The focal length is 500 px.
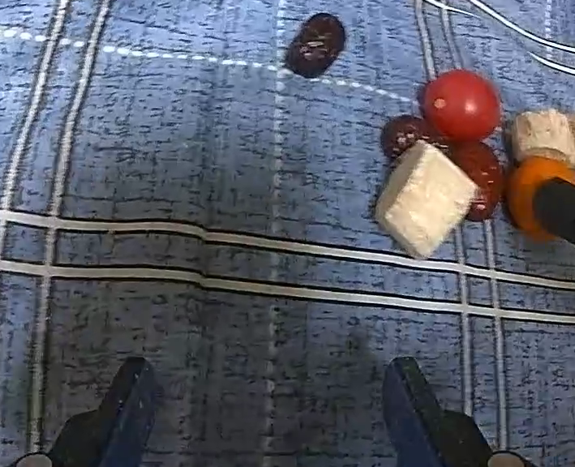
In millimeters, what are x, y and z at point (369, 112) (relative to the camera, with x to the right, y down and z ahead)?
(32, -46, 186)

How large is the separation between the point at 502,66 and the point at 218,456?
0.709 feet

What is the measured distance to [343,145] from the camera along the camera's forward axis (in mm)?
178

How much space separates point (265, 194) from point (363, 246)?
0.120 ft

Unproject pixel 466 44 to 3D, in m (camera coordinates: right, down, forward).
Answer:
(0.090, -0.094, 0.225)

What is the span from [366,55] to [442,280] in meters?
0.097

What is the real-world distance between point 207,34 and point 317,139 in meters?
0.059

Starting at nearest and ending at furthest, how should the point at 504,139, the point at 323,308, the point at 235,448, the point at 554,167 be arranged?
the point at 235,448, the point at 323,308, the point at 554,167, the point at 504,139

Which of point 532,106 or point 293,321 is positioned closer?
point 293,321

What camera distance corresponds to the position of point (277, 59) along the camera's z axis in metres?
0.184

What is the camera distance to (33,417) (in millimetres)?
116

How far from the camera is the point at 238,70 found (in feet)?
0.579

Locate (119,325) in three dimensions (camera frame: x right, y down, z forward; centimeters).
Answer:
(-4.7, 2.6, 13.2)

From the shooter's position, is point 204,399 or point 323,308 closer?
point 204,399

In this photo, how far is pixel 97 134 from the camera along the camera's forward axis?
0.151 meters

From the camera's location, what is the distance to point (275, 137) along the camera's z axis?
171 millimetres

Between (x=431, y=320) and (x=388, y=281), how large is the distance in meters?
0.020

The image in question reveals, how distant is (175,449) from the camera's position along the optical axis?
124mm

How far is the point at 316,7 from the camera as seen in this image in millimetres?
201

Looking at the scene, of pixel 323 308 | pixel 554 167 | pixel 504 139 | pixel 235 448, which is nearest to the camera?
pixel 235 448

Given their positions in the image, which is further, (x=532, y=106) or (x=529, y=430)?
(x=532, y=106)

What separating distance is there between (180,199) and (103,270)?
32mm

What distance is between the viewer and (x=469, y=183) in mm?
151
